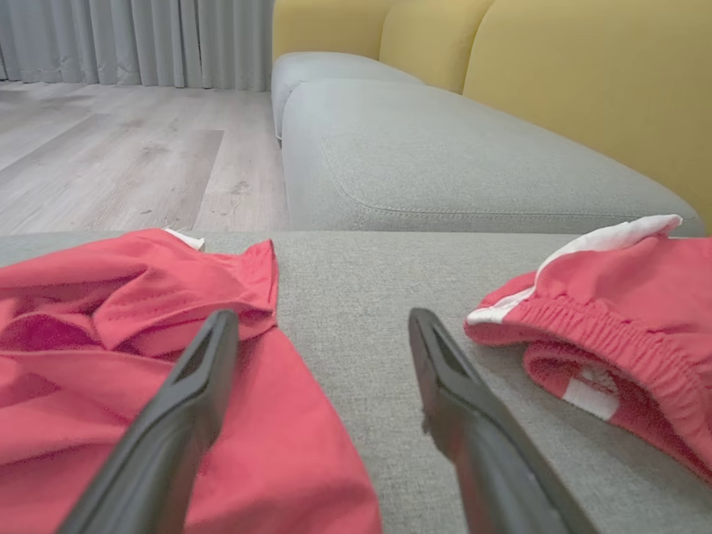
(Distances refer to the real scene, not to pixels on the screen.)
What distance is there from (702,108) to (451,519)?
0.833 m

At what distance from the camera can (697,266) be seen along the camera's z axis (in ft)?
0.924

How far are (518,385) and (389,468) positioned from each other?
0.080m

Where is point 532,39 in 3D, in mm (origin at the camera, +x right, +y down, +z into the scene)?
(453, -585, 1161)

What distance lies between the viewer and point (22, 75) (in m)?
2.915

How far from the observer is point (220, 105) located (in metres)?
2.673

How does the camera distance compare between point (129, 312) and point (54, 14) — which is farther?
point (54, 14)

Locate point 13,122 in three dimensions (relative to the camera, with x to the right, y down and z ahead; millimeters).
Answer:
(-1655, -706, 1960)

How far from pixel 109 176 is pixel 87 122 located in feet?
2.920

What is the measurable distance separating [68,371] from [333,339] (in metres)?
0.135

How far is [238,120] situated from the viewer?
2370 mm

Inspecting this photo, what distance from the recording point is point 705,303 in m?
0.226

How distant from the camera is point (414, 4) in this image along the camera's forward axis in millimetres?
2018

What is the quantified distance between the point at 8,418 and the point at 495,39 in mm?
1531

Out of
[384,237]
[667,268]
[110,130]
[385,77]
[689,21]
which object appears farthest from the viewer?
[110,130]

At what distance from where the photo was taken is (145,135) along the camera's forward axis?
6.373 feet

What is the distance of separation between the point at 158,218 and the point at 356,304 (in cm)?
110.9

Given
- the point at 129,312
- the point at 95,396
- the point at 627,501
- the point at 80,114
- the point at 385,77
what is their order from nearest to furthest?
the point at 95,396
the point at 129,312
the point at 627,501
the point at 385,77
the point at 80,114

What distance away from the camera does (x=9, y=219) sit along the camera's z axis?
3.599 feet

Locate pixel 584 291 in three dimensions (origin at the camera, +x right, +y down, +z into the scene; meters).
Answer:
(0.100, 0.011, 0.195)

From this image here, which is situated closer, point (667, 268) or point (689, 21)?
point (667, 268)

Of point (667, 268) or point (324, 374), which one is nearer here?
point (324, 374)

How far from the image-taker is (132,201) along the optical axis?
4.222ft
